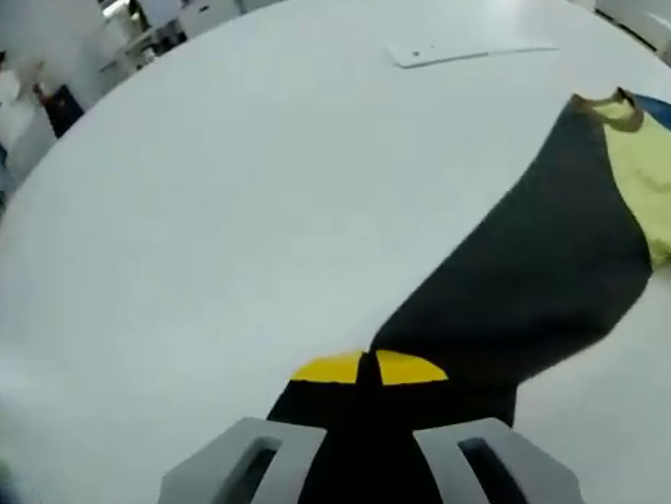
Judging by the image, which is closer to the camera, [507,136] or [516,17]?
[507,136]

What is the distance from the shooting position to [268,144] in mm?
270

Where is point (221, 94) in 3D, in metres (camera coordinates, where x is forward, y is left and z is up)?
(0.352, 0.170, 0.221)

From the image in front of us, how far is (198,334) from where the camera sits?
19.6cm

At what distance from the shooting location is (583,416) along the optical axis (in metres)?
0.11

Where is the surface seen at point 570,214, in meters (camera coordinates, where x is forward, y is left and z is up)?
(0.163, -0.173, 0.024)

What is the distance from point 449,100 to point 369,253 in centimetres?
18.4

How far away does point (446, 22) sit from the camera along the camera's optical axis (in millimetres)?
341

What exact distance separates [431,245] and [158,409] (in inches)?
9.64

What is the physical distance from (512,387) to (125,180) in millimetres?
471

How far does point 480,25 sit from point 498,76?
0.19m

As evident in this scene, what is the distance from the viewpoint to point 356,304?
18.1 cm

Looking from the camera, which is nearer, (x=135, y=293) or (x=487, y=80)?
(x=135, y=293)

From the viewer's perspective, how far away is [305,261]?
20.3 centimetres

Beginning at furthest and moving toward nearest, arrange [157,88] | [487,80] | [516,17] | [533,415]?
1. [157,88]
2. [516,17]
3. [487,80]
4. [533,415]

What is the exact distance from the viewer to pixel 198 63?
0.46 metres

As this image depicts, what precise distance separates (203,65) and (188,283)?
0.47m

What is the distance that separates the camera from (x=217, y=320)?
0.20 m

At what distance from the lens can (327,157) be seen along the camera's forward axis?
243mm

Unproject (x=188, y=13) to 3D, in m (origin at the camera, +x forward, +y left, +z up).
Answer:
(1.276, 1.064, 1.556)

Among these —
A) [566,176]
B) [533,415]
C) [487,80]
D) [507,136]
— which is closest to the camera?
[533,415]

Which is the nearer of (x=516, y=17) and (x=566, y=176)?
(x=566, y=176)

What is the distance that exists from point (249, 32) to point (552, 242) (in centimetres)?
66.8
